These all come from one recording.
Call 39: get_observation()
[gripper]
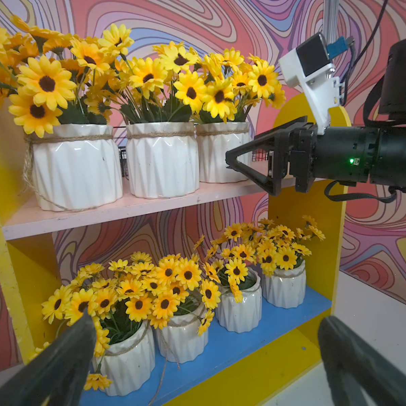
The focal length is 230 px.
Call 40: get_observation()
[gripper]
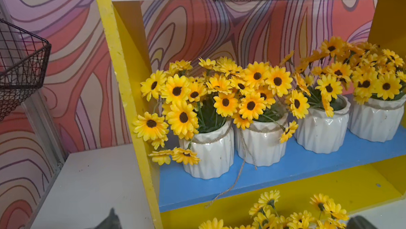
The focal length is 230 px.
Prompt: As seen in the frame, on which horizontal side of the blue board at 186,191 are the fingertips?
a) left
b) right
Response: b

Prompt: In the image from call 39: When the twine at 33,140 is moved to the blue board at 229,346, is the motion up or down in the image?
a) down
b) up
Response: a

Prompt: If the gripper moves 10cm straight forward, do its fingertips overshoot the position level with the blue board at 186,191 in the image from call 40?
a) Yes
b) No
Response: b

